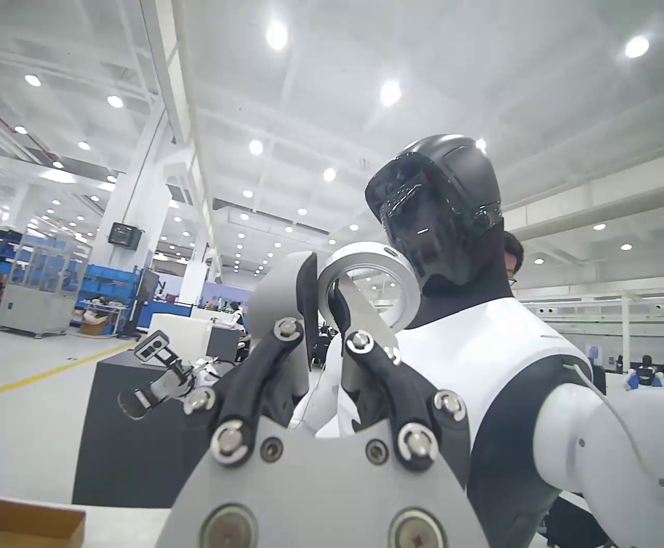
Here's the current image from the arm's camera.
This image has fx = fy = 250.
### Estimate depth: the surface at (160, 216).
5.54 m

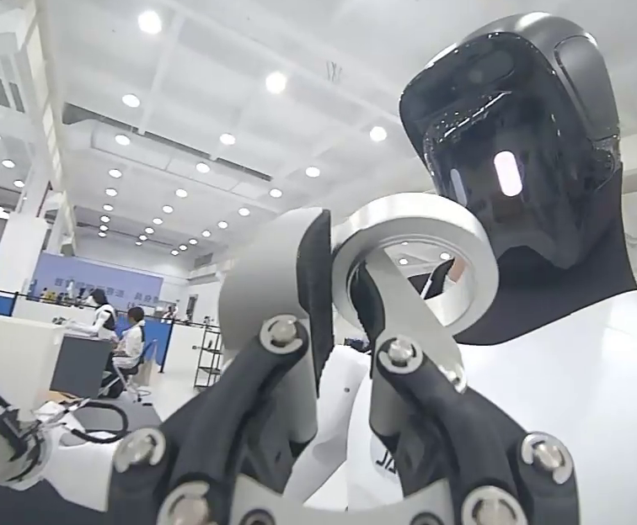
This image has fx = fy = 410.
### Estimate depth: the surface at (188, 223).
8.24 m

